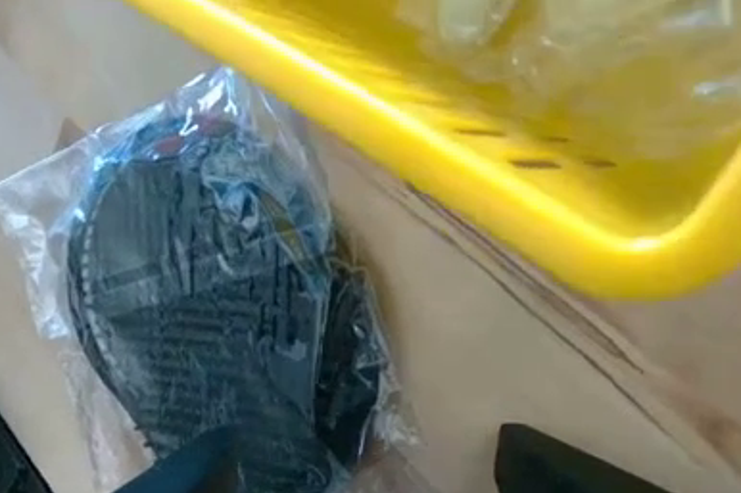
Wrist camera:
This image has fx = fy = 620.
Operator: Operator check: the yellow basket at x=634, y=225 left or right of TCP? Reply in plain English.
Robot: My answer: right.
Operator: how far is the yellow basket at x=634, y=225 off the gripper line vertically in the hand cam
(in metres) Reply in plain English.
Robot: You need 0.047 m up.
